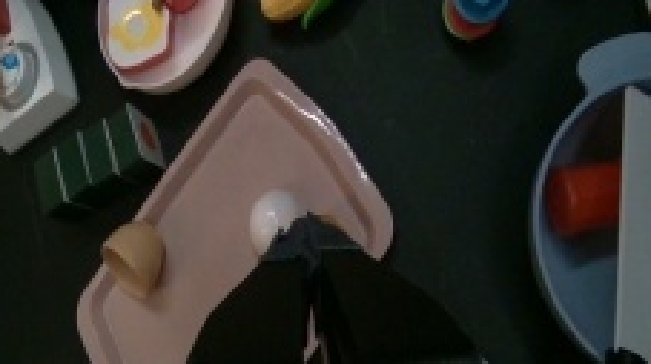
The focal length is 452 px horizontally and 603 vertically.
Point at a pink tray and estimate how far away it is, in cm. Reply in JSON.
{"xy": [153, 348], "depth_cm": 34.0}
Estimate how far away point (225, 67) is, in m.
0.364
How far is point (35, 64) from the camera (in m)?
0.389
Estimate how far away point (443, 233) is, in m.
0.291
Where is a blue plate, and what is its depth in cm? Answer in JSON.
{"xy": [557, 279], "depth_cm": 25.1}
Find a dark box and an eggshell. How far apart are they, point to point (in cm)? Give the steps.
Dark box: pixel (95, 153), depth ≈ 34.7 cm
Eggshell: pixel (130, 250), depth ≈ 31.8 cm
Difference in the image plane ≈ 6.5 cm
Depth difference = 34.7 − 31.8 = 2.9 cm
Total distance = √(difference in the image plane² + depth difference²) = √(6.5² + 2.9²) = 7.1 cm
